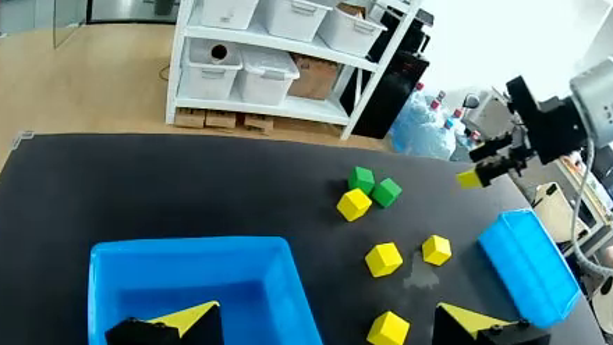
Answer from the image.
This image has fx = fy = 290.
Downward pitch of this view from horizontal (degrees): 40 deg
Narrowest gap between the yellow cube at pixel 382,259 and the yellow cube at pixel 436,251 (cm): 7.2 centimeters
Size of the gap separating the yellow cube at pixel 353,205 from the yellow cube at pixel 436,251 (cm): 10.4 centimeters
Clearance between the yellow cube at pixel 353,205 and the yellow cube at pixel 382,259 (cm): 5.3 centimeters
